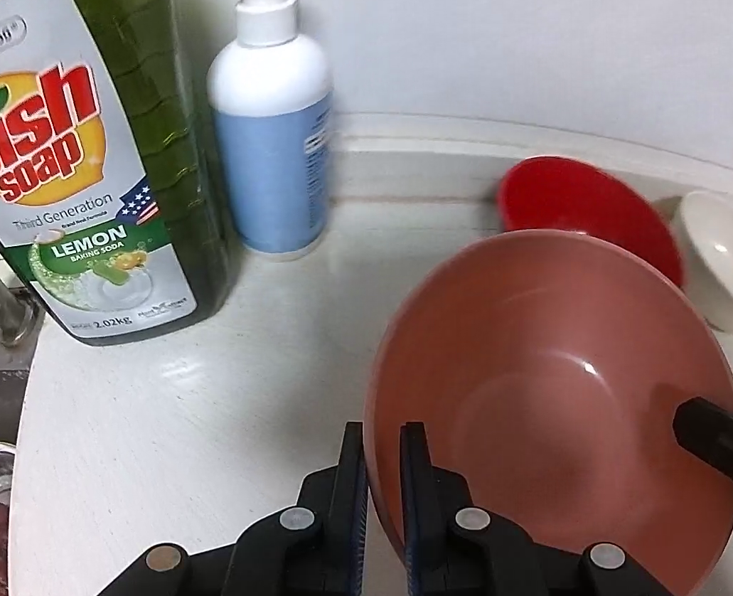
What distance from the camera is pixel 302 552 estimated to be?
0.223 feet

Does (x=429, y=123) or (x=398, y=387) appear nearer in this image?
(x=398, y=387)

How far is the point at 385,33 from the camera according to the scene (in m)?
0.212

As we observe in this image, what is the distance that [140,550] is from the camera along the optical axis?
0.532 ft

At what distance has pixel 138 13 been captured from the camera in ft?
0.333

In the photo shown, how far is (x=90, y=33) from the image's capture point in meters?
0.093

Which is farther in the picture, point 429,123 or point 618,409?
point 429,123

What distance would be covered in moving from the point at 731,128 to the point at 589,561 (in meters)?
0.390

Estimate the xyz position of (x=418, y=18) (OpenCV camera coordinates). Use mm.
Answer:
(27, -155, 205)

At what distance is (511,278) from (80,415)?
0.226 meters

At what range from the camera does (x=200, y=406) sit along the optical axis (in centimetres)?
20.8

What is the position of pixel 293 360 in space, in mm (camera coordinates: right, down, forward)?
(-39, 33, 226)

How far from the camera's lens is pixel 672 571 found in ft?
0.282

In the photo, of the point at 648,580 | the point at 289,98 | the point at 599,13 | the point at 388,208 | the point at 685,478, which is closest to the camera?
the point at 648,580

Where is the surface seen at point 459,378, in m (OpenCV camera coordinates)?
(0.032, 0.028, 0.147)

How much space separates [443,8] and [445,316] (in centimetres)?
17.8

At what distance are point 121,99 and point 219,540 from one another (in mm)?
184

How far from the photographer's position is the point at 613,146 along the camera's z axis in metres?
0.282

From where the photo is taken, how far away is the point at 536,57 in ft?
0.739

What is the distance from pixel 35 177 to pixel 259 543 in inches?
5.58

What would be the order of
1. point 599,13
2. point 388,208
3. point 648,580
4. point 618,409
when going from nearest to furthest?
point 648,580 → point 618,409 → point 599,13 → point 388,208

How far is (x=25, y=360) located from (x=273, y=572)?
10.73 inches

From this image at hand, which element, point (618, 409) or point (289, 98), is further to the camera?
point (289, 98)
